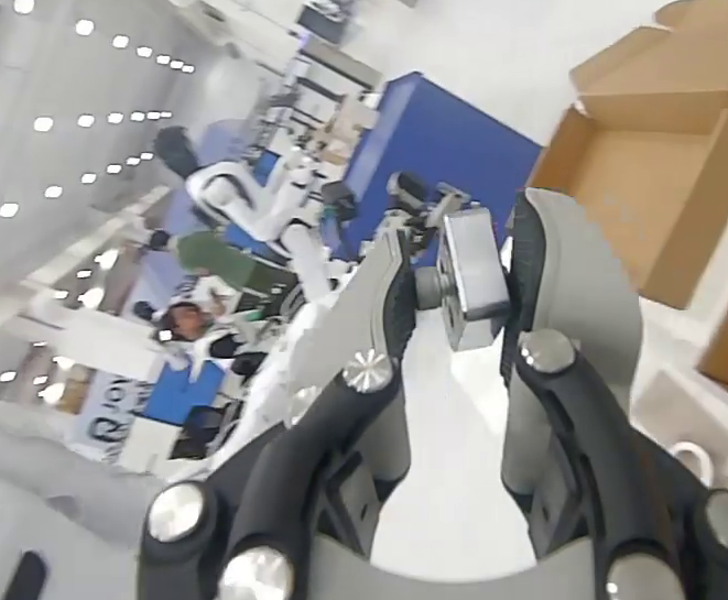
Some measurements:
Q: Please tell me the depth of the spot at pixel (x=601, y=533) as seen from the camera. Report lengths in inches.
A: approx. 2.5 inches
Q: How far apart, point to point, are the spot at pixel (x=310, y=482) and the spot at pixel (x=580, y=480), in inches?
A: approx. 1.5 inches
Q: Which is closer to where the photo was taken from, the spot at pixel (x=310, y=482) or the spot at pixel (x=129, y=197)?
A: the spot at pixel (x=310, y=482)
Q: Measured from the camera, is the spot at pixel (x=296, y=34) farther than the spot at pixel (x=693, y=213)?
A: yes
Q: Depth ordering question: the spot at pixel (x=580, y=480) in front of the spot at pixel (x=510, y=164) relative to the camera?
A: yes
Q: Between the spot at pixel (x=510, y=164) and the spot at pixel (x=601, y=533), what's the distance, in inches?
A: approx. 72.7 inches
